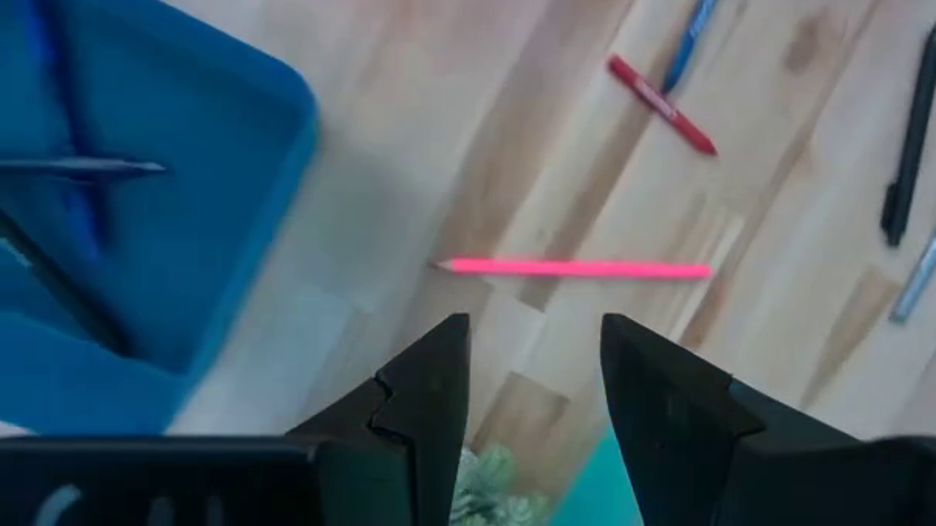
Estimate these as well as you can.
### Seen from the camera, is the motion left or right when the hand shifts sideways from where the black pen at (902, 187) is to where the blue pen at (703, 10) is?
left

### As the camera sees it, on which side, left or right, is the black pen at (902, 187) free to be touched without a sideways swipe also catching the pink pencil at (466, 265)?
right

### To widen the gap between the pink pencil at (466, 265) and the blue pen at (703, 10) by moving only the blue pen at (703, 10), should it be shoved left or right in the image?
right

